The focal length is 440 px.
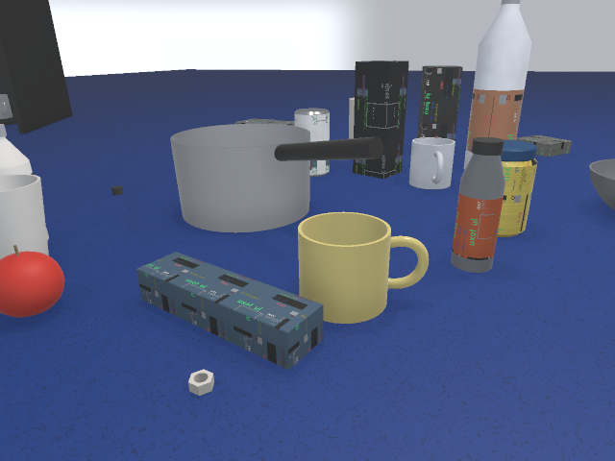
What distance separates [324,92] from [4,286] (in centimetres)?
234.9

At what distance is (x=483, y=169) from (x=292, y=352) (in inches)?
10.46

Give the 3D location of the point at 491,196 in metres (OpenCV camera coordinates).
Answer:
(0.186, -0.034, 0.446)

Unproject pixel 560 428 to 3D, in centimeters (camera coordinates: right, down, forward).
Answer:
(16.2, 12.7, 28.2)

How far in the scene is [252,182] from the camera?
570 mm

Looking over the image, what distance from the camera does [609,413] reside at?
29.3 cm

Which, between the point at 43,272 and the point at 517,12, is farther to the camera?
the point at 517,12

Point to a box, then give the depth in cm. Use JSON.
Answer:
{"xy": [381, 113], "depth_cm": 79.2}

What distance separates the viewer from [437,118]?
952 millimetres

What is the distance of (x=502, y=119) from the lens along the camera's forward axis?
0.801 meters

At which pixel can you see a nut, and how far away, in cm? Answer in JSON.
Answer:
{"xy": [201, 382], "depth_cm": 31.4}

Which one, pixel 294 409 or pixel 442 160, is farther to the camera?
pixel 442 160

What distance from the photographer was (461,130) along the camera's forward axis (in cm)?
131.3

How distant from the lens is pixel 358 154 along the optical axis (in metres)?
0.447

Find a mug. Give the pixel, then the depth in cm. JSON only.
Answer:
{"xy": [431, 162], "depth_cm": 74.8}

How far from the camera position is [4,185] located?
0.508m

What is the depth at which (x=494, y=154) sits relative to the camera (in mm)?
437

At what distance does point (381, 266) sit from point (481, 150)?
16.5cm

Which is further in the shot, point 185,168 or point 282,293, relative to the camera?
point 185,168

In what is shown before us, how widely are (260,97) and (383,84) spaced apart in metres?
1.670
